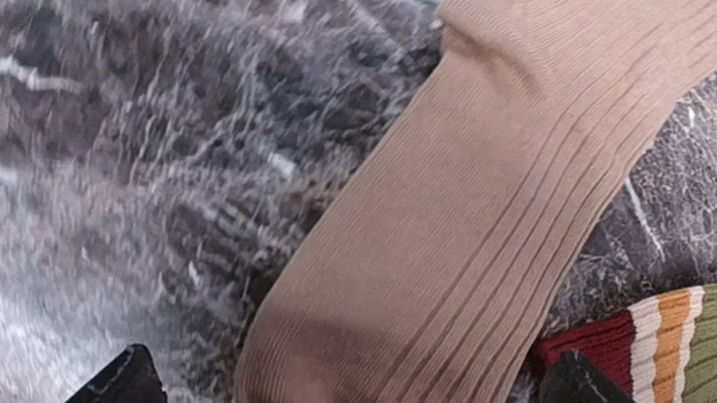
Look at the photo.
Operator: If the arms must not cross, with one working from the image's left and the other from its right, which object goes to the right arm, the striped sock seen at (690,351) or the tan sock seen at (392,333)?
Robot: the striped sock
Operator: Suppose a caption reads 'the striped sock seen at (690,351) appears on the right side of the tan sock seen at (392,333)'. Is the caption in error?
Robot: no
